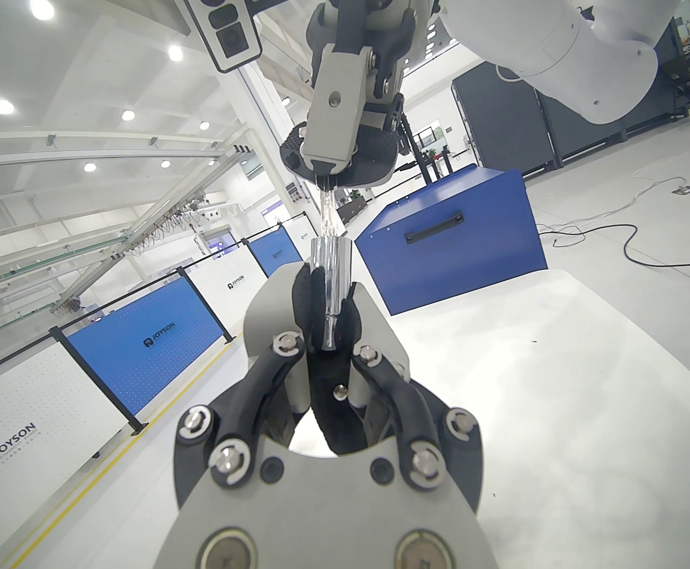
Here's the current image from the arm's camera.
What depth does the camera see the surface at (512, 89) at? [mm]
Approximately 3076 millimetres.
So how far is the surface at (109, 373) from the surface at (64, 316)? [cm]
Approximately 375.7 centimetres.
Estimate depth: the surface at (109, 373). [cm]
Approximately 224.4 centimetres.
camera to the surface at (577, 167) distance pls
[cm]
Approximately 289.8 centimetres.
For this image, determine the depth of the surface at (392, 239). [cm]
Approximately 67.8 centimetres.
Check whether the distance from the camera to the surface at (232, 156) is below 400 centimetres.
No.
